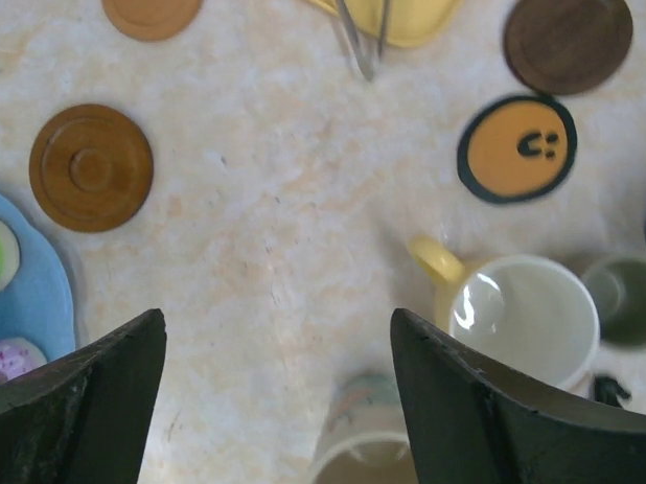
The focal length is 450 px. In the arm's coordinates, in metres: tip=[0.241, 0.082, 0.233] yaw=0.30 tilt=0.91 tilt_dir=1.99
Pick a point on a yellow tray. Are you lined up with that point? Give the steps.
Yellow tray: at (423, 26)
Spot straight below the gripper: (321, 288)
Error right in the picture: about 0.080 m
Error up in the picture: about 0.204 m
Picture right, in the arm's axes = (cos(yaw), sin(yaw)) = (cos(0.30), sin(0.30)) = (0.955, 0.296)
Picture up, in the arm's axes = (-sin(yaw), cos(yaw)) = (-0.296, 0.955)
Move = error right * picture right + error up * picture up = 0.080 * (0.955, 0.296) + 0.204 * (-0.296, 0.955) = (0.016, 0.218) m
Goal = tip + move = (0.241, 0.082) + (0.016, 0.218) = (0.257, 0.300) m
Distance to move = sqrt(0.016^2 + 0.218^2) = 0.219 m
Lined up (within 0.02 m)? 0.219 >= 0.02, so no
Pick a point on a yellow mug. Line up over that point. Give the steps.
Yellow mug: at (515, 308)
Spot straight below the gripper: (321, 288)
Error right in the picture: about 0.146 m
Error up in the picture: about -0.013 m
Picture right, in the arm's axes = (cos(yaw), sin(yaw)) = (cos(0.30), sin(0.30)) = (0.955, 0.296)
Picture up, in the arm's axes = (-sin(yaw), cos(yaw)) = (-0.296, 0.955)
Move = error right * picture right + error up * picture up = 0.146 * (0.955, 0.296) + (-0.013) * (-0.296, 0.955) = (0.143, 0.031) m
Goal = tip + move = (0.241, 0.082) + (0.143, 0.031) = (0.384, 0.113) m
Distance to move = sqrt(0.143^2 + 0.031^2) = 0.146 m
Lined up to begin with (within 0.02 m)? 0.146 >= 0.02, so no
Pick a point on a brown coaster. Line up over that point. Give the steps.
Brown coaster: at (91, 166)
Spot straight below the gripper: (321, 288)
Error right in the picture: about -0.197 m
Error up in the picture: about 0.102 m
Picture right, in the arm's axes = (cos(yaw), sin(yaw)) = (cos(0.30), sin(0.30)) = (0.955, 0.296)
Picture up, in the arm's axes = (-sin(yaw), cos(yaw)) = (-0.296, 0.955)
Move = error right * picture right + error up * picture up = -0.197 * (0.955, 0.296) + 0.102 * (-0.296, 0.955) = (-0.218, 0.039) m
Goal = tip + move = (0.241, 0.082) + (-0.218, 0.039) = (0.023, 0.121) m
Distance to move = sqrt((-0.218)^2 + 0.039^2) = 0.221 m
Lined up to begin with (within 0.02 m)? 0.221 >= 0.02, so no
